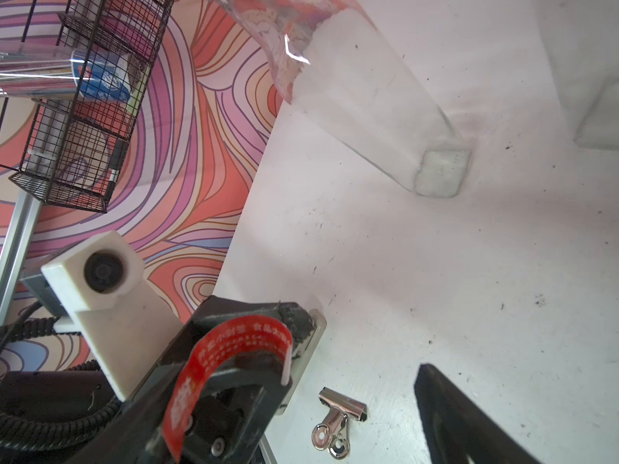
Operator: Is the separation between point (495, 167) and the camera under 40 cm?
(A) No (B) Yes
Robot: (B)
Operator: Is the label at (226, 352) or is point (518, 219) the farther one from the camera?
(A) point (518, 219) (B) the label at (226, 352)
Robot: (A)
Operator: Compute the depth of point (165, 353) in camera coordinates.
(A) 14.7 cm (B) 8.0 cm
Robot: (A)
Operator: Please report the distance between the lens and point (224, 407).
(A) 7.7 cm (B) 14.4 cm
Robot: (B)
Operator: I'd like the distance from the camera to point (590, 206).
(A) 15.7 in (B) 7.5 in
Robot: (B)
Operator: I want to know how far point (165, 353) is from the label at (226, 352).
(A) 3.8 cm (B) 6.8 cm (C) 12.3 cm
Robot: (B)
